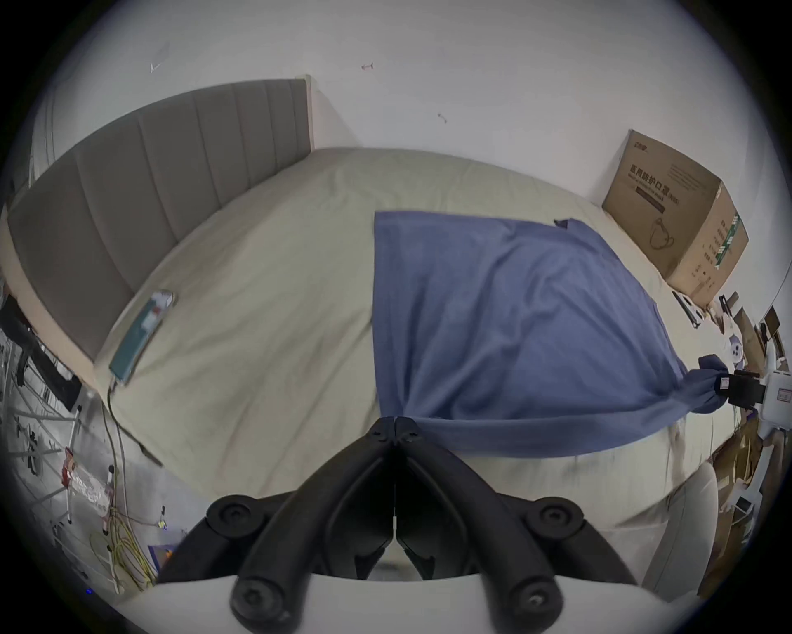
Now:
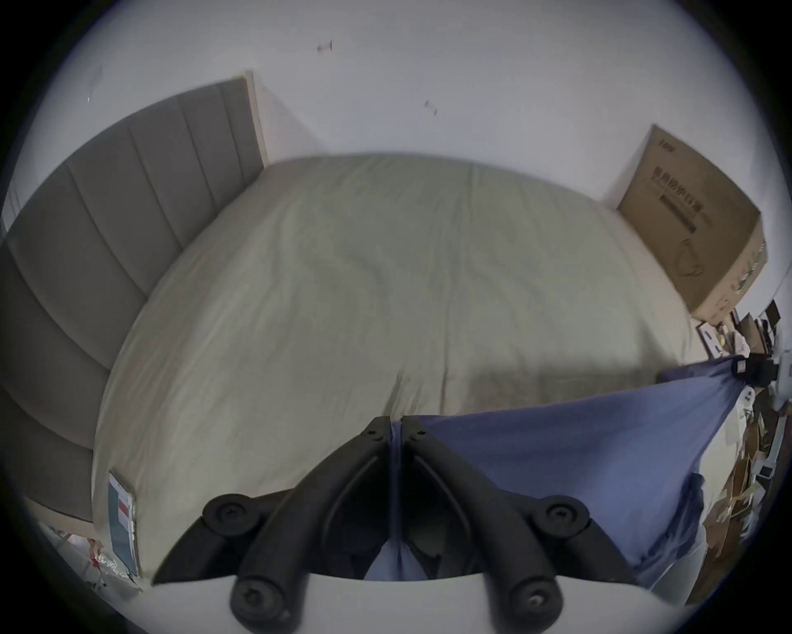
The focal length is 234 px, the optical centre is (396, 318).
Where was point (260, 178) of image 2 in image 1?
[308, 157]
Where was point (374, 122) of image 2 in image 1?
[399, 126]
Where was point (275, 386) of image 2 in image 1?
[330, 230]
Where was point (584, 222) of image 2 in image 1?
[557, 200]
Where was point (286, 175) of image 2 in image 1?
[330, 155]
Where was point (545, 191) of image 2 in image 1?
[528, 181]
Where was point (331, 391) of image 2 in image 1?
[366, 232]
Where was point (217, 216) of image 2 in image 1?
[277, 173]
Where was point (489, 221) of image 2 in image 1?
[475, 186]
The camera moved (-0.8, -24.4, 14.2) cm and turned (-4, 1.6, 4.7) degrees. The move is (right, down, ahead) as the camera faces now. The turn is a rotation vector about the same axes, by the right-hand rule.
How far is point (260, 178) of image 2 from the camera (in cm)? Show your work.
Match in image 1: (308, 157)
Lens distortion: too large to triangulate
Estimated depth ≈ 57.8 cm
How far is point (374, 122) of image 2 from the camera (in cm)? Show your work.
Match in image 1: (399, 126)
Lens distortion: too large to triangulate
Estimated depth ≈ 58.7 cm
